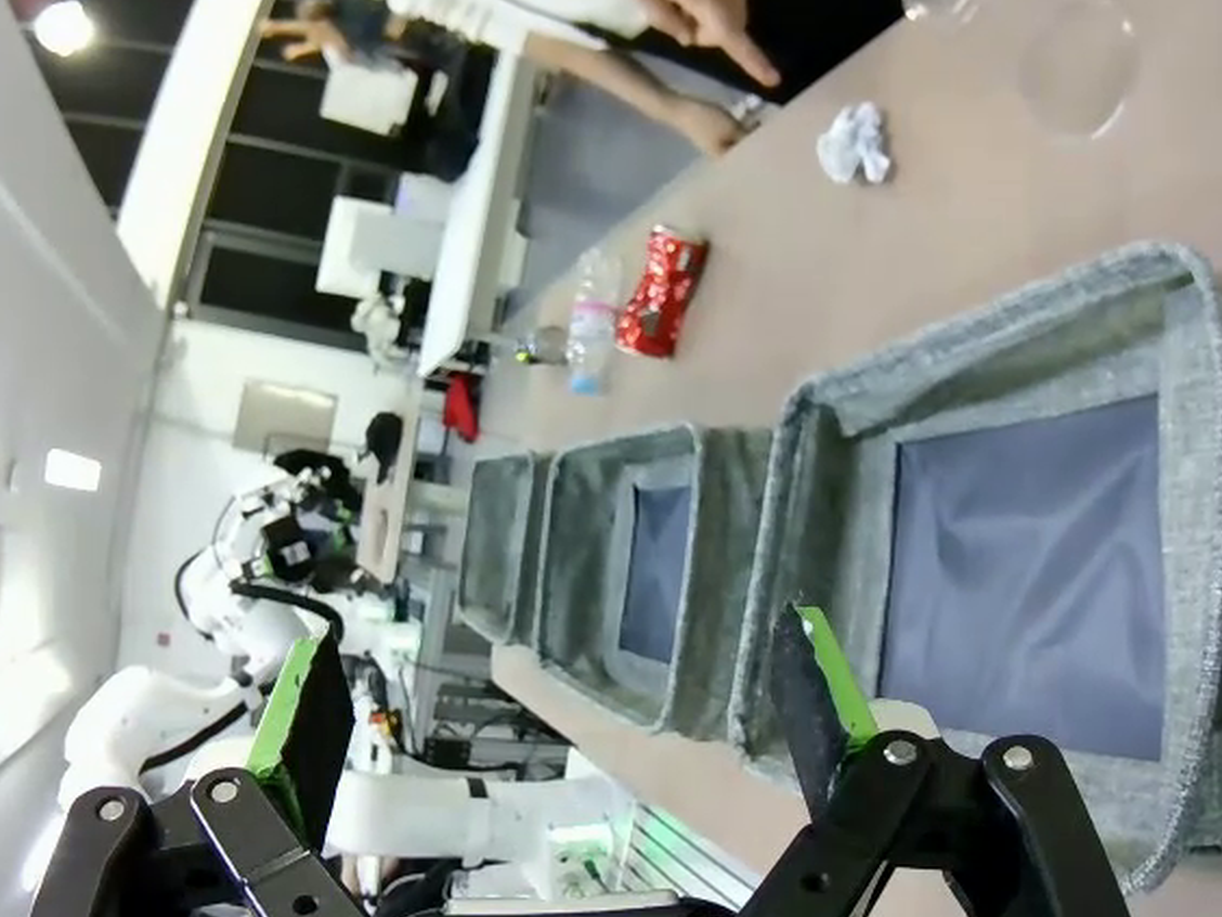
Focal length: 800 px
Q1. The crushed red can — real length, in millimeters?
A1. 121mm.

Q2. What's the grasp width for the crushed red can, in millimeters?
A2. The crushed red can: about 52mm.

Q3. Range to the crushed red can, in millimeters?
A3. That's 743mm.

